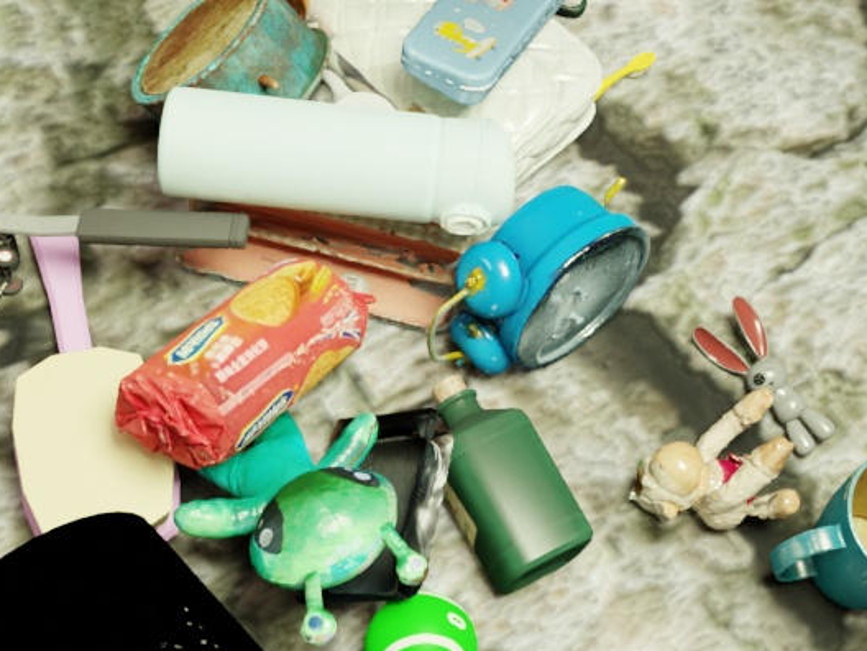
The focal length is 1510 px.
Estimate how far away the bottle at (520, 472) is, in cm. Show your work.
Edge pixels: (446, 377), (549, 572)
Actual size across the view ~ 13.4 cm
Size in the image = sqrt((549 - 446)**2 + (572 - 377)**2) = 221 px
Distance from the camera = focal length * actual size / size in the image = 1510 * 13.4 / 221 = 91.6 cm
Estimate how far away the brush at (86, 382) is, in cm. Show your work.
Edge pixels: (42, 236), (40, 534)
Actual size across the view ~ 17.9 cm
Size in the image = sqrt((42 - 40)**2 + (534 - 236)**2) = 298 px
Distance from the camera = focal length * actual size / size in the image = 1510 * 17.9 / 298 = 90.7 cm
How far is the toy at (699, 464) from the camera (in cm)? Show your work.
Edge pixels: (629, 497), (800, 497)
Actual size across the view ~ 10.8 cm
Size in the image = 800 - 629 = 171 px
Distance from the camera = focal length * actual size / size in the image = 1510 * 10.8 / 171 = 95.4 cm
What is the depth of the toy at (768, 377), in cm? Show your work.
Edge pixels: (731, 302), (833, 434)
Actual size across the view ~ 11.1 cm
Size in the image = sqrt((833 - 731)**2 + (434 - 302)**2) = 167 px
Distance from the camera = focal length * actual size / size in the image = 1510 * 11.1 / 167 = 100.4 cm
